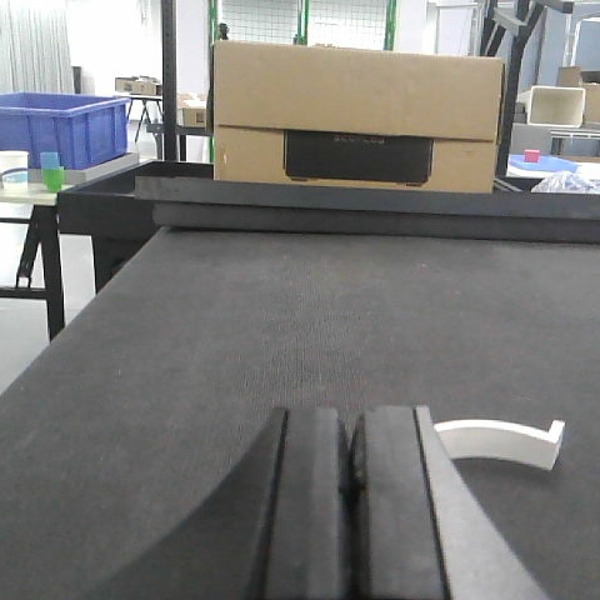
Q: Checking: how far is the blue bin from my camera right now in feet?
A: 5.1
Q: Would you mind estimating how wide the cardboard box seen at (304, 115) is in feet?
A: 0.7
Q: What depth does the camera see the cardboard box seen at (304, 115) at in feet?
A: 3.2
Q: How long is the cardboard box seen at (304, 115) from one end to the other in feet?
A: 1.5
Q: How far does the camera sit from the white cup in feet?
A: 4.6
